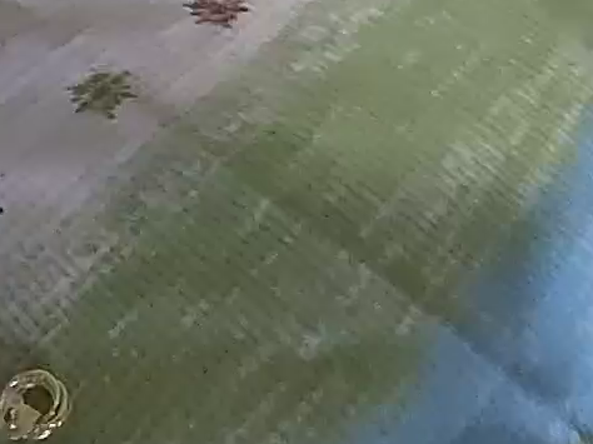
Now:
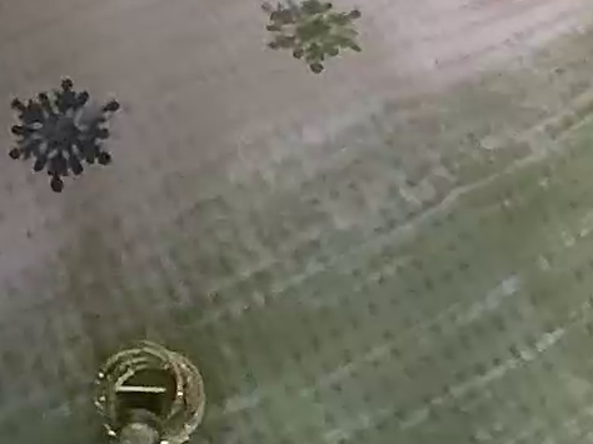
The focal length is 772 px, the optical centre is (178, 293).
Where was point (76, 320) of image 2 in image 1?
[15, 307]
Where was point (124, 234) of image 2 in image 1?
[26, 250]
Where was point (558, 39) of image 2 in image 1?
[261, 47]
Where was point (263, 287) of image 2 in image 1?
[117, 253]
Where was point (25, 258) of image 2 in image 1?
out of view
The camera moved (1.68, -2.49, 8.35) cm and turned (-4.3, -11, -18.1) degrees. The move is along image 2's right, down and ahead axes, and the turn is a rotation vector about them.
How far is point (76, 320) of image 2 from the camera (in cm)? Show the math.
Same point in image 1: (15, 307)
Lens distortion: small
With the camera's turn undone = (15, 307) rotated by (4.3, 11, 18.1) degrees = (176, 223)
Shift in x = 176 − 76 = 100 px
Pixels from centre = 176 − 178 = -2 px
Depth = (focal length × move right − pixels from centre × move ahead) / shift = (772 × 1.68 − (-2) × 8.35) / 100 = (1296.96 − (-16.7)) / 100 = 1313.66 / 100 = 13.1 cm
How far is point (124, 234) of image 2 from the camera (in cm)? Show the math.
Same point in image 1: (26, 250)
Lens distortion: small
With the camera's turn undone = (26, 250) rotated by (4.3, 11, 18.1) degrees = (203, 172)
Shift in x = 203 − 124 = 79 px
Pixels from centre = 203 − 178 = 25 px
Depth = (focal length × move right − pixels from centre × move ahead) / shift = (772 × 1.68 − 25 × 8.35) / 79 = (1296.96 − 208.75) / 79 = 1088.21 / 79 = 13.8 cm
